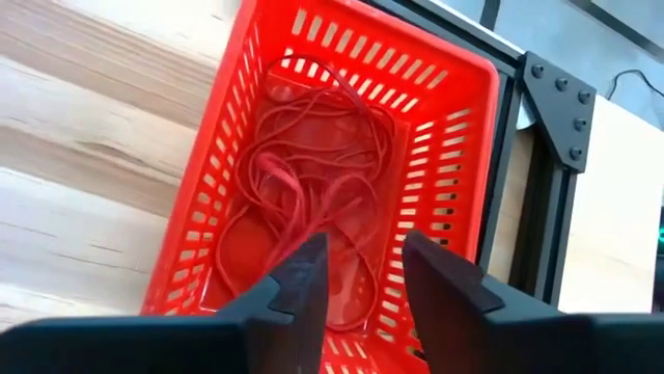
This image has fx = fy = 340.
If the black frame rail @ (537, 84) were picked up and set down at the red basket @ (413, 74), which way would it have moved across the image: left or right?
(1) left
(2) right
1
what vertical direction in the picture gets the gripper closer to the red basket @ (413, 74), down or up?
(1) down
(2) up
2
